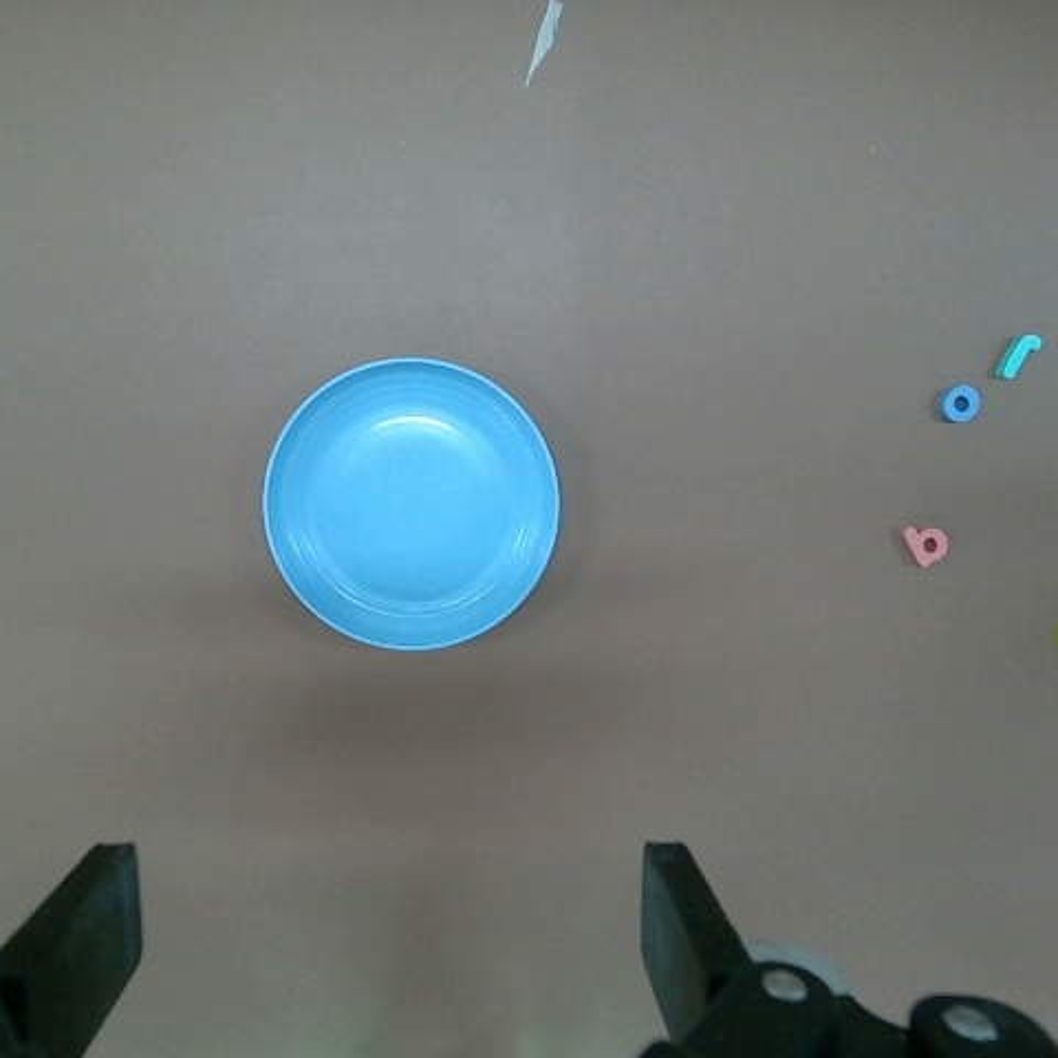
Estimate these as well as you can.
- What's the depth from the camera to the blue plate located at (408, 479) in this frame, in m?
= 0.587
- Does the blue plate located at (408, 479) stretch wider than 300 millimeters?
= no
